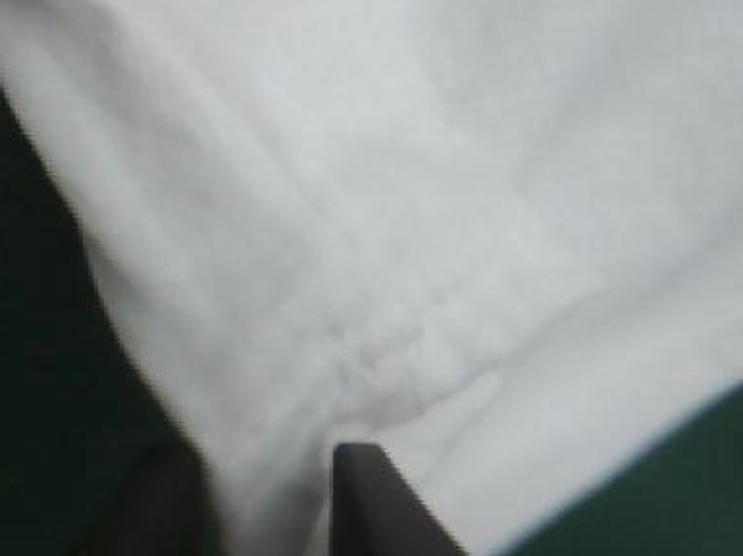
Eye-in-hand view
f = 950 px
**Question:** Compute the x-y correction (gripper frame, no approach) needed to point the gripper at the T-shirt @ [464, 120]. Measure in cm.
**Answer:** right: 3.5 cm; up: 3.5 cm

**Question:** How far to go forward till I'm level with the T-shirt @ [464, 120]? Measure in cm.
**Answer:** approx. 6.8 cm

